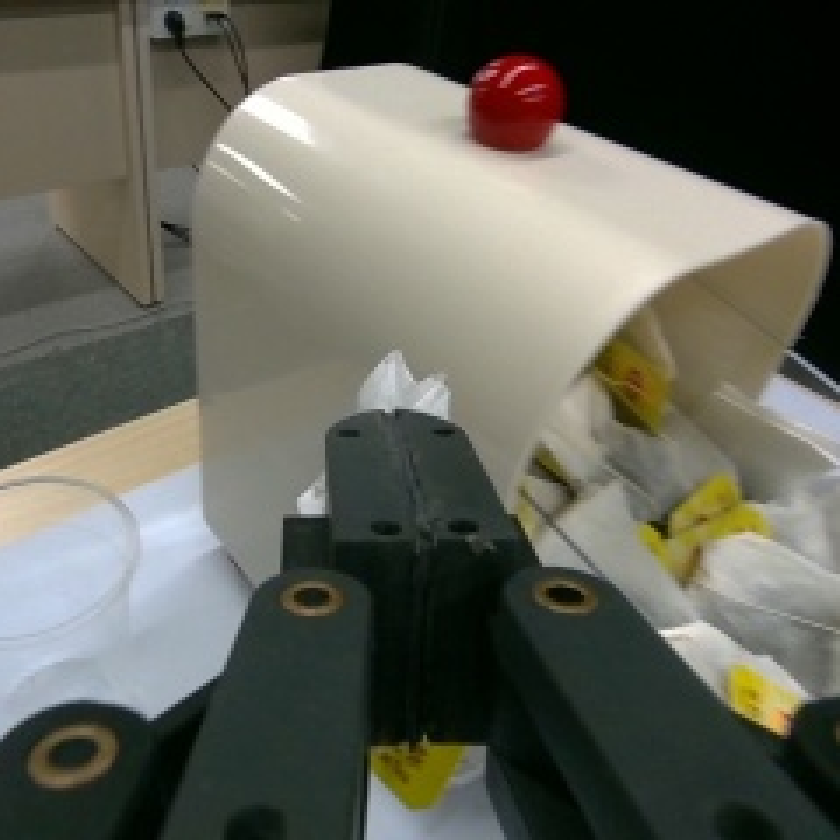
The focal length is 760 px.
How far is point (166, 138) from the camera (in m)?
1.620
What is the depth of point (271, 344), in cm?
24.4
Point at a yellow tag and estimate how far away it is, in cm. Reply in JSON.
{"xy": [764, 694], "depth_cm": 19.1}
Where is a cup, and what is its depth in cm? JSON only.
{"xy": [22, 565], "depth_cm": 27.6}
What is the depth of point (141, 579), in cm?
35.3
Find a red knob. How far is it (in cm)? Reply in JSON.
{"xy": [516, 92], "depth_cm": 20.1}
